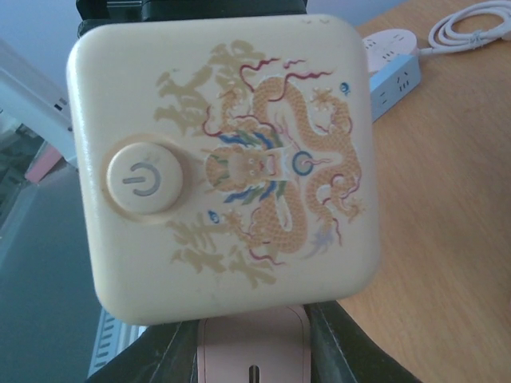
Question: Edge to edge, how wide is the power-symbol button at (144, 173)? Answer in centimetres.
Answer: 1.3 cm.

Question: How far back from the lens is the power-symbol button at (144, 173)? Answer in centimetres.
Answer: 5.4 cm.

